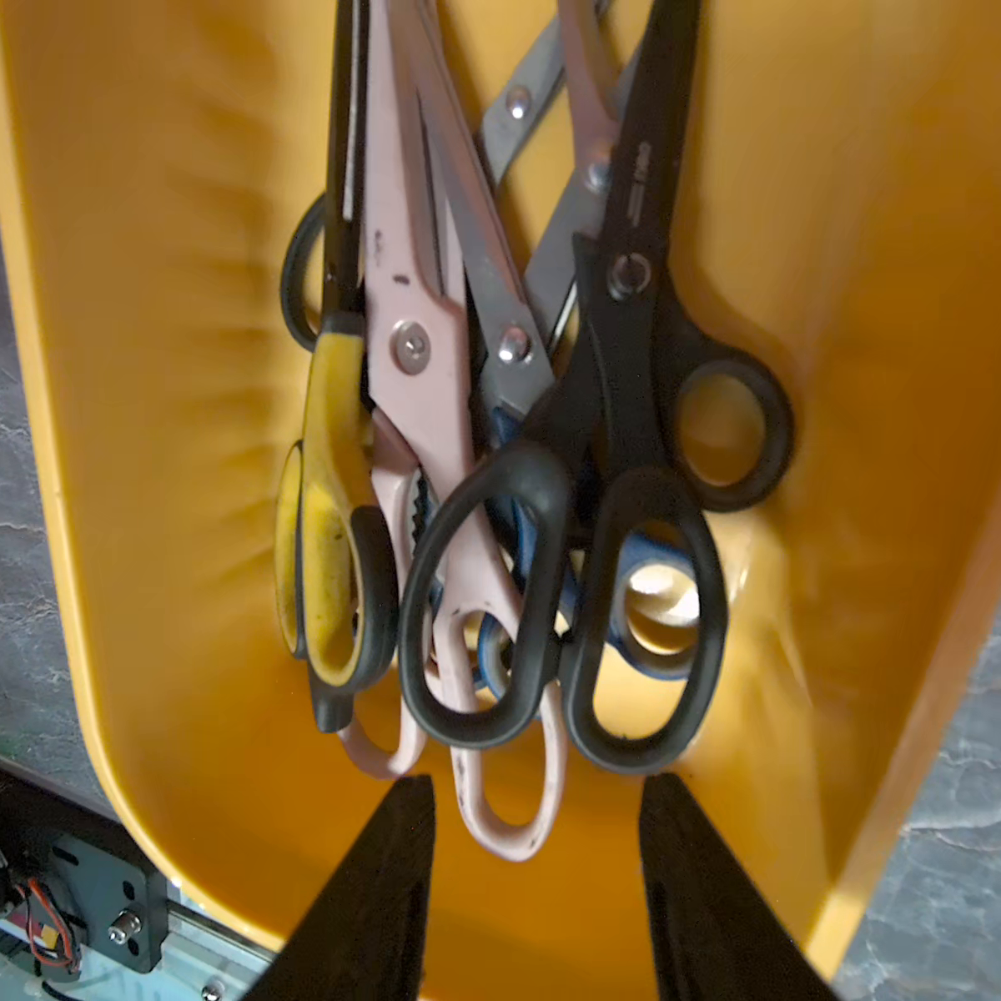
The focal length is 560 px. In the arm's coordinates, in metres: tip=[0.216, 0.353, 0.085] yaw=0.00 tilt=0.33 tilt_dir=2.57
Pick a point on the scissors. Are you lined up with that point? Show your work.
Scissors: pixel (501, 433)
Where the gripper would land: (572, 700)
Offset right in the picture ≈ -0.023 m
Offset up in the picture ≈ 0.050 m
Picture right, in the arm's axes = (cos(yaw), sin(yaw)) = (cos(0.00), sin(0.00)) = (1.000, 0.000)
Picture up, in the arm's axes = (-sin(yaw), cos(yaw)) = (0.000, 1.000)
Move = offset right * picture right + offset up * picture up = -0.023 * (1.000, 0.000) + 0.050 * (0.000, 1.000) = (-0.023, 0.050) m
New position = tip + move = (0.216, 0.353) + (-0.023, 0.050) = (0.193, 0.403) m
Distance to move = sqrt((-0.023)^2 + 0.050^2) = 0.055 m
Lined up (within 0.02 m)? 0.055 >= 0.02, so no
